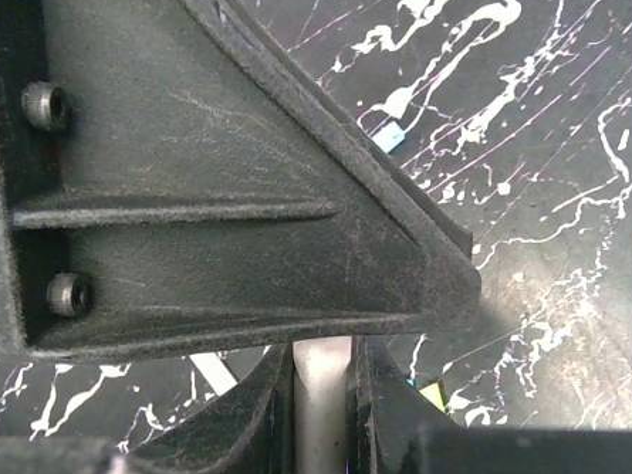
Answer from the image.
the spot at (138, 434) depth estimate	0.349m.
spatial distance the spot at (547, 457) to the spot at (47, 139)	0.083m.
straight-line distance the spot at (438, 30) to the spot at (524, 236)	0.130m.
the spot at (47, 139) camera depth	0.088m.
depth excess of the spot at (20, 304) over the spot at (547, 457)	0.052m.
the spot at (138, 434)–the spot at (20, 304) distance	0.296m.
